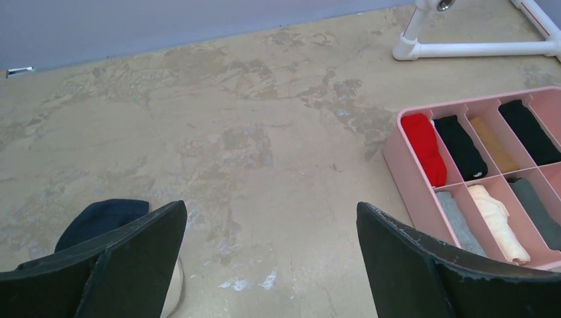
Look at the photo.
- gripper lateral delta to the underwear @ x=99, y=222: Left 22.0 cm.
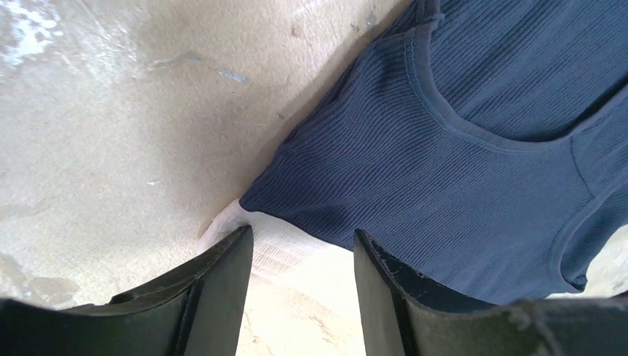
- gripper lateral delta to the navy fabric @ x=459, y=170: Right 8.0 cm.
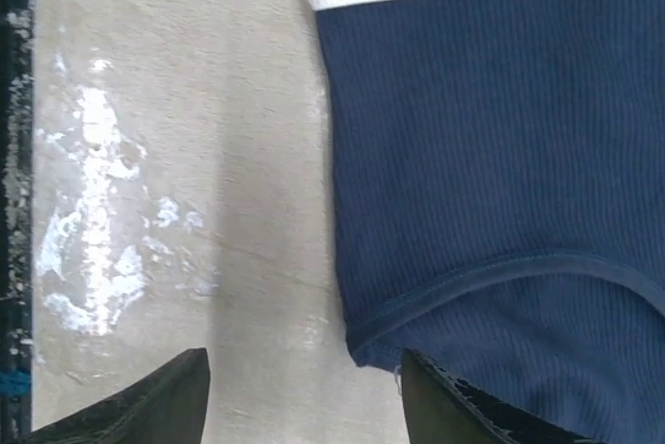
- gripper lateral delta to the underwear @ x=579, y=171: Right 8.6 cm.
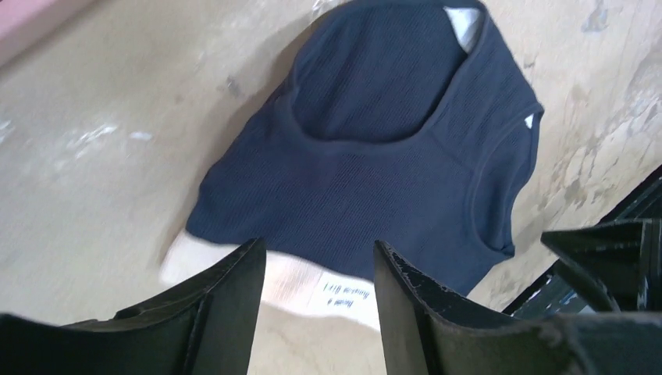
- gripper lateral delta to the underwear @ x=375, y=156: Right 3.5 cm.
